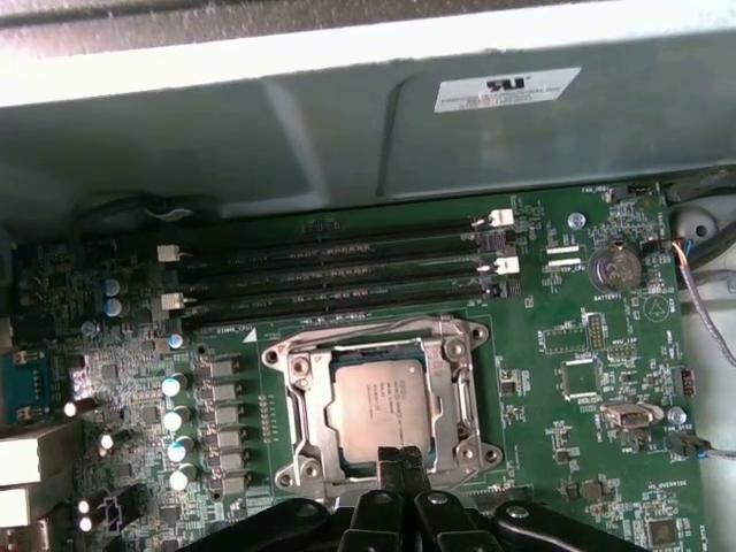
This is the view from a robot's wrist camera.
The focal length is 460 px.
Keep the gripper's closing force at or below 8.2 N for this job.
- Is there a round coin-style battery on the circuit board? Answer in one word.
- Yes
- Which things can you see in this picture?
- I can see a green circuit board with a processor in a metal socket frame, memory slots, capacitors, a coin battery, some cables, a grey metal case wall with a white label, and a black gripper.
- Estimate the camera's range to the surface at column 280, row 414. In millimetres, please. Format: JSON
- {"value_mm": 206}
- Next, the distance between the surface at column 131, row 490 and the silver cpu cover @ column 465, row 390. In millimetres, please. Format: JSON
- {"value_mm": 156}
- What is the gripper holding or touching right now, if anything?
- The gripper doesn't appear to be holding anything; its black tip is over the lower edge of the processor socket, and I can't tell whether it is touching it.
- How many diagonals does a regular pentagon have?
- A regular pentagon has five diagonals.
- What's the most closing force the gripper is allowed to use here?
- The gripper may use at most 8.2 N of closing force.
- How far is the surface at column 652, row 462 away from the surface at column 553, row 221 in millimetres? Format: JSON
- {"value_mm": 121}
